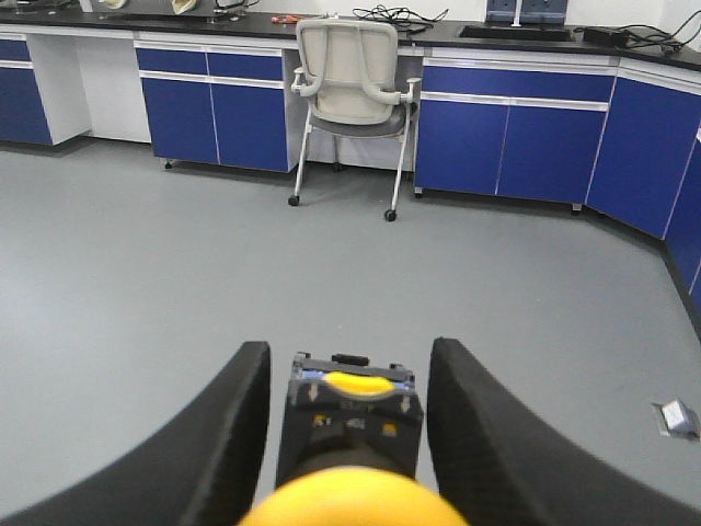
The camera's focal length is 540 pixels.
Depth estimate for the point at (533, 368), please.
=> The camera is 163.8 centimeters from the point at (533, 368).
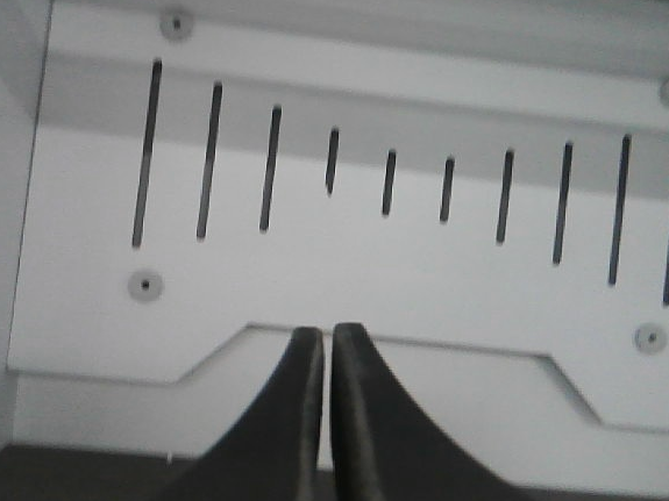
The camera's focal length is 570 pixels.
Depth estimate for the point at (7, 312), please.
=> The camera is 88.3 centimeters from the point at (7, 312).
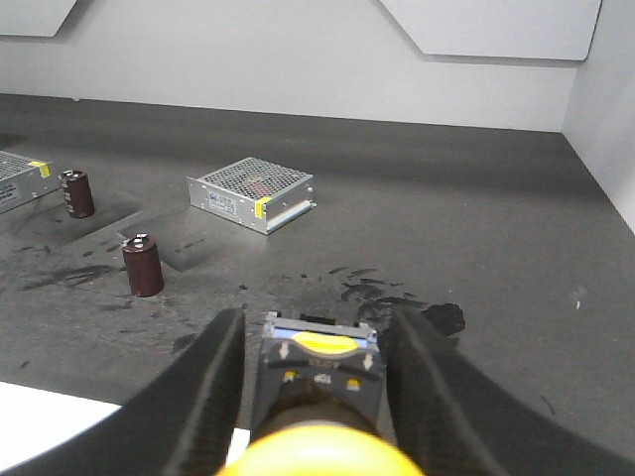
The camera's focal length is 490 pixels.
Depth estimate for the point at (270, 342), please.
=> The camera is 11.2 centimeters from the point at (270, 342).
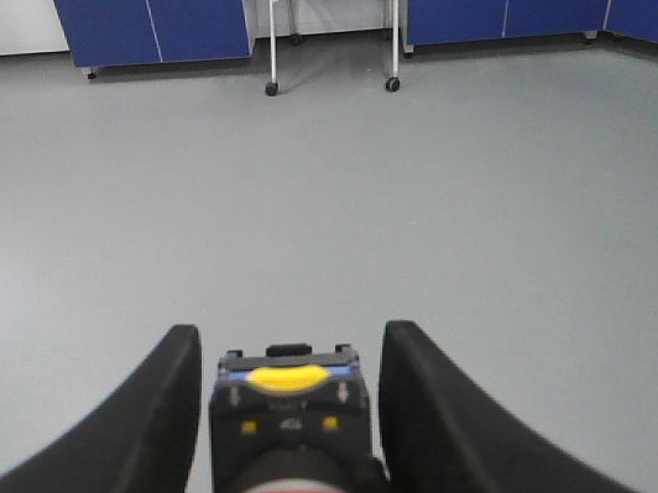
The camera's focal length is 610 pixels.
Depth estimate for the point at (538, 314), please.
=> The camera is 148.1 centimeters from the point at (538, 314).
